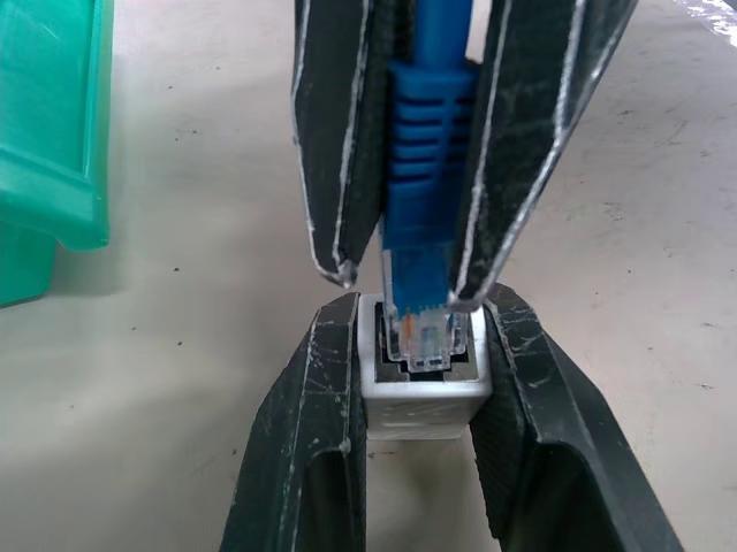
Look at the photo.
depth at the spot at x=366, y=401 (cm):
7.3
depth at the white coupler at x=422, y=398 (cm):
7.2
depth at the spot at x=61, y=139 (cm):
9.5
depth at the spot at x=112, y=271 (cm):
11.4
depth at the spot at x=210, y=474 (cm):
8.7
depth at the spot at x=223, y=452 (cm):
8.9
